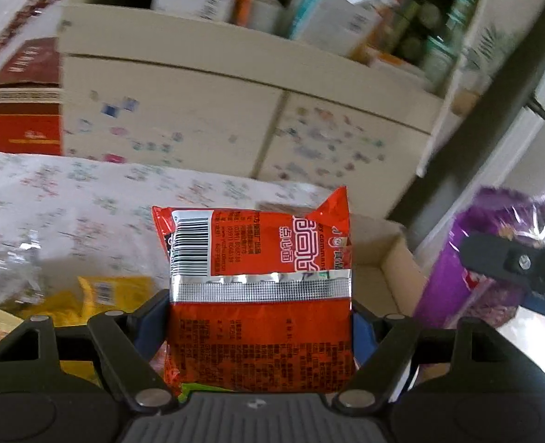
> For the floral-cloth table located at (36,201) and the red snack packet located at (259,271), how much farther from the camera is the first? I need it in mm. Answer in a sentence.
From the camera, the floral-cloth table located at (36,201) is more distant than the red snack packet located at (259,271) by 198 millimeters.
> How far from the camera would you say the cream cabinet located at (222,113) is? I need it in mm. Answer in a sentence.
The range from the camera to the cream cabinet located at (222,113) is 398 millimeters.
> Given 200 millimeters, is the box located at (388,266) nearer the camera than that?
No
> which one is more distant the purple packet located at (443,280) or the red carton located at (27,109)
Answer in a sentence.
Between the purple packet located at (443,280) and the red carton located at (27,109), the object deeper in the scene is the red carton.
> Tell which is farther away: the point at (119,1) or the point at (67,21). Answer in a sentence.
Of the point at (119,1) and the point at (67,21), the one farther from the camera is the point at (119,1).
